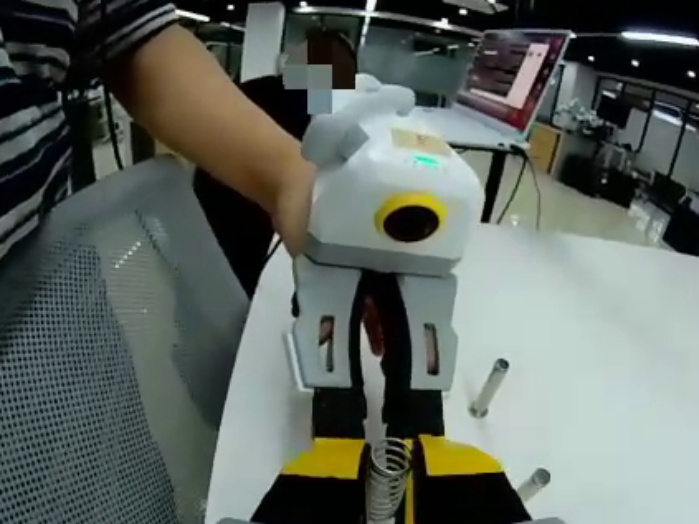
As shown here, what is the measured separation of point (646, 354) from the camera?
0.309 metres

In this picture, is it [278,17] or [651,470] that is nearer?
[651,470]

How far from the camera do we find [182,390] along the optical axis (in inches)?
9.25

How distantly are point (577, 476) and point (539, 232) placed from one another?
0.500 meters

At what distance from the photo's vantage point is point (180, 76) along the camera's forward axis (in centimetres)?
21.3

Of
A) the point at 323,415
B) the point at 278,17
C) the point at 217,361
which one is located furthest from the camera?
the point at 278,17

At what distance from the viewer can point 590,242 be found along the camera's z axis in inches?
23.25

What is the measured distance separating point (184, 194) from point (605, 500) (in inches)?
17.17

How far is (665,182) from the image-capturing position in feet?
10.449

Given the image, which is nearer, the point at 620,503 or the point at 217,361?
the point at 620,503

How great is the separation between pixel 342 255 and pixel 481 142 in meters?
0.481

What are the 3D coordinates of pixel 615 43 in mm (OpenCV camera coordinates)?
(3947, -3538, 3421)

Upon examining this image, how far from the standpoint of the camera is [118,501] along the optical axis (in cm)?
13.9

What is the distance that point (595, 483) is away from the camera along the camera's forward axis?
18.0 centimetres

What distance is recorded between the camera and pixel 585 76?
409.9cm

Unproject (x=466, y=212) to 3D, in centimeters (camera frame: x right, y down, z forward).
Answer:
(4.5, -2.0, 12.9)

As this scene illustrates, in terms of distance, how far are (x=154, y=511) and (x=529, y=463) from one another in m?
0.270
